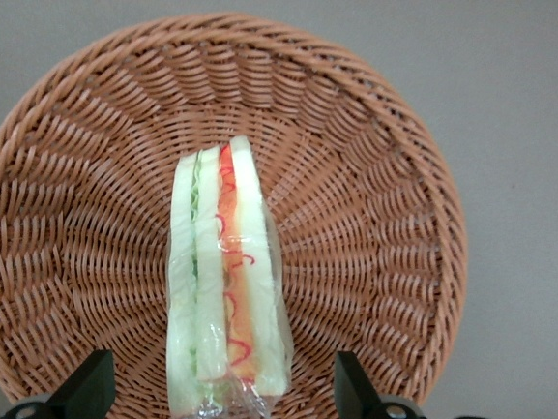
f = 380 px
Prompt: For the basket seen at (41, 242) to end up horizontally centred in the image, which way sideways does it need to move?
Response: right

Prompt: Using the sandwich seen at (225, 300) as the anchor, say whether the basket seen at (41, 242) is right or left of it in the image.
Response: left

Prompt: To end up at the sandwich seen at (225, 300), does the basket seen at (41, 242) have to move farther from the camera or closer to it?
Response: closer

